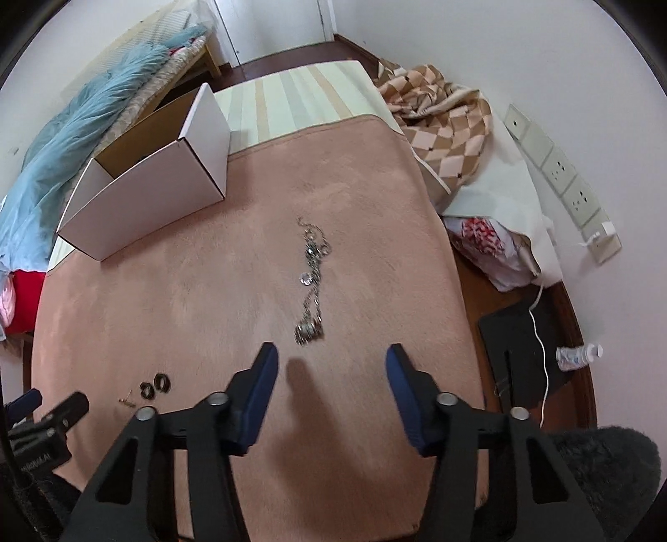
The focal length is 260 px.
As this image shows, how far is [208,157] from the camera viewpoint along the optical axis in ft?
0.541

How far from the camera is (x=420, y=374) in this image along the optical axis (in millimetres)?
90

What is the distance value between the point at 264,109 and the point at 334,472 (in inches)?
13.54

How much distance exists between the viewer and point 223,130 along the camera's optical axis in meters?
0.213

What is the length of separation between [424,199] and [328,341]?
0.123 m

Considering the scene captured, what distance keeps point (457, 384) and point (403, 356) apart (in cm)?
4.7

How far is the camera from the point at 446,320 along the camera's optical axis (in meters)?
0.132

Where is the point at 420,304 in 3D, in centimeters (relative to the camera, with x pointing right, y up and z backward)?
(5.0, -1.2, -13.8)

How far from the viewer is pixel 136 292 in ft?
0.563

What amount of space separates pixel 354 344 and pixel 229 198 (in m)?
0.151

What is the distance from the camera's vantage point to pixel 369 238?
15.8cm

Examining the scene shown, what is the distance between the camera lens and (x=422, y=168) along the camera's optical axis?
523 mm

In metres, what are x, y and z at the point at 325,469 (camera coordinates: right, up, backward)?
(-0.003, -0.098, -0.110)

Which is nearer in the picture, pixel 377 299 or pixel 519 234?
pixel 377 299

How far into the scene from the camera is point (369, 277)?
0.148 m

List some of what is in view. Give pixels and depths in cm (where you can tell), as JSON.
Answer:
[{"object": "pink plush cloth", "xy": [209, 292], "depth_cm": 16.0}, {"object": "rings", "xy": [148, 392]}, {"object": "silver chain necklace", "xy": [311, 277]}, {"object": "bottle", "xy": [577, 357]}, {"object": "checked blanket", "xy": [442, 121], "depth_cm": 52.8}]

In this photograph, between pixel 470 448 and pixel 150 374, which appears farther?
pixel 150 374

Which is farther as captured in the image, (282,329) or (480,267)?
(480,267)
